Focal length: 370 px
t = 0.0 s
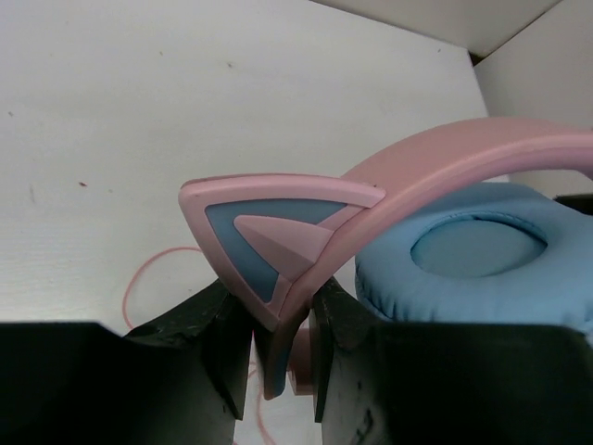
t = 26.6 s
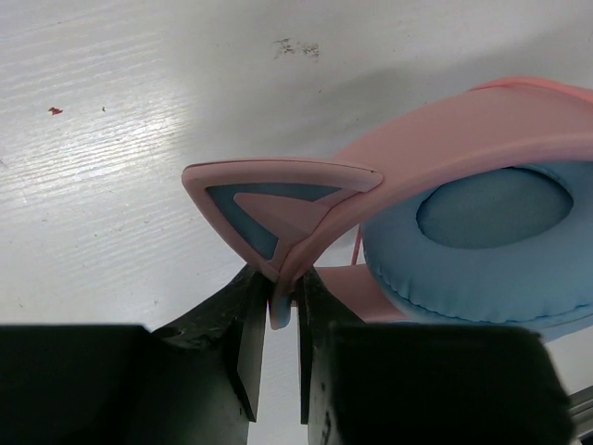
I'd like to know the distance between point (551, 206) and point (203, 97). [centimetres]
17.4 centimeters
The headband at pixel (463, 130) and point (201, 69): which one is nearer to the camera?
The headband at pixel (463, 130)
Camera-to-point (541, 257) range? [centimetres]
10.9 centimeters
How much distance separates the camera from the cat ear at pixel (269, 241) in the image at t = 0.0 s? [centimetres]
9.7 centimeters
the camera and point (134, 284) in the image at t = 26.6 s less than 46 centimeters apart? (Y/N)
Y
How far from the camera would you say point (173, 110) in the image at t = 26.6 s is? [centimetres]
20.3 centimeters
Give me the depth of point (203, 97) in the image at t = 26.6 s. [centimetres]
20.4 centimeters
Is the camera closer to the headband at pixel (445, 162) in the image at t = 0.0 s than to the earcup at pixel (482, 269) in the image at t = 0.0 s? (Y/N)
Y
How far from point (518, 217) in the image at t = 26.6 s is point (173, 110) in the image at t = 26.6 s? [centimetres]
17.6 centimeters
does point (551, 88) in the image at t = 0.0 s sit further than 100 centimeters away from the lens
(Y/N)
N
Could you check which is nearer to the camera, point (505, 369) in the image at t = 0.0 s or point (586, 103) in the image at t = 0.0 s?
Point (505, 369) in the image at t = 0.0 s
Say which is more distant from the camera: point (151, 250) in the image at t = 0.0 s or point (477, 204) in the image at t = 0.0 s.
Point (151, 250) in the image at t = 0.0 s
